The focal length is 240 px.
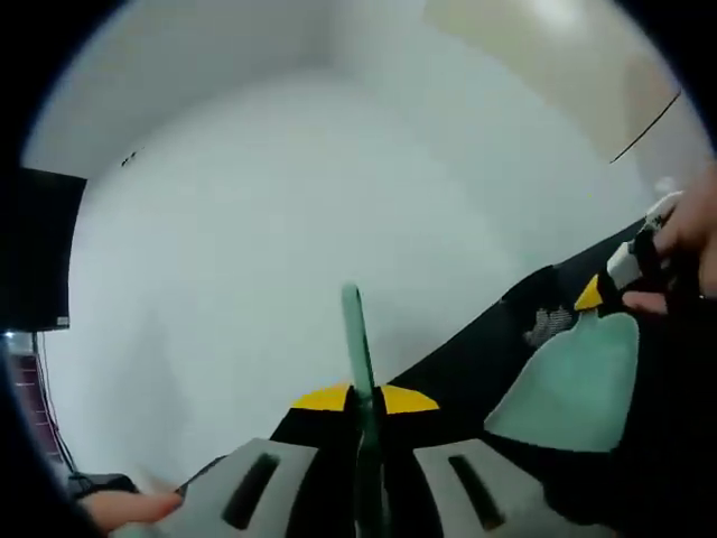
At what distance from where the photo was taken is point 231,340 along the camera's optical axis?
1.865ft

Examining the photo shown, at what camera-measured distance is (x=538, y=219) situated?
1.913 feet

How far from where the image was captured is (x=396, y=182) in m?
0.796

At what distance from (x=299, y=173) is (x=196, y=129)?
0.649 metres

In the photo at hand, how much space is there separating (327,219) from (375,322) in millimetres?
342

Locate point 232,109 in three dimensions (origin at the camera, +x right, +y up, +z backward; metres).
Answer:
(-0.635, 0.788, -0.798)

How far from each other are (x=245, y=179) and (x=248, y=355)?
57.9cm

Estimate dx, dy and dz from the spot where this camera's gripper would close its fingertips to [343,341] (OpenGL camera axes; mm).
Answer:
(-56, -132, -499)

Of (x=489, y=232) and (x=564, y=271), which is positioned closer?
(x=564, y=271)

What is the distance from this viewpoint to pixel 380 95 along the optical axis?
895mm

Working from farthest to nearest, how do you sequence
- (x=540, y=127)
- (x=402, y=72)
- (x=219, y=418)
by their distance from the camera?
(x=402, y=72) → (x=219, y=418) → (x=540, y=127)

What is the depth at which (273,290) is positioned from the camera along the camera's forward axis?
62.8 centimetres

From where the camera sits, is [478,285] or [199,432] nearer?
[199,432]

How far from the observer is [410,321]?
26.26 inches

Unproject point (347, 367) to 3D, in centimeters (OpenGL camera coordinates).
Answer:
(-4.6, -25.1, -60.4)

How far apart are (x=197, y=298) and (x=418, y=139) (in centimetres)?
101.4

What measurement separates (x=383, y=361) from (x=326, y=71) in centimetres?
147.1

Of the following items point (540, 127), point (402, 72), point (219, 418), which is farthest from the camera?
point (402, 72)

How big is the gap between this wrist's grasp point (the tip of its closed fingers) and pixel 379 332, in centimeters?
53.4

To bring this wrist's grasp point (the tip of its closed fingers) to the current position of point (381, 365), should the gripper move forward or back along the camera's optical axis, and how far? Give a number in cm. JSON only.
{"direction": "forward", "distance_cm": 49.4}

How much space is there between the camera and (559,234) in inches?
20.84

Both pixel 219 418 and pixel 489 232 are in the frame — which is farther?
pixel 489 232

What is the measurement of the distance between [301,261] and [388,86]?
878 millimetres

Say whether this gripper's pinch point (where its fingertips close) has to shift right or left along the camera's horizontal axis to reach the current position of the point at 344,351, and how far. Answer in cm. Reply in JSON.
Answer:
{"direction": "left", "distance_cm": 5.3}

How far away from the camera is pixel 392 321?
0.659 meters

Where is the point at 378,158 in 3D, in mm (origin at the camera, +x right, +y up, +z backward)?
(49, 432, -817)

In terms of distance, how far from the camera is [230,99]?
2.687ft
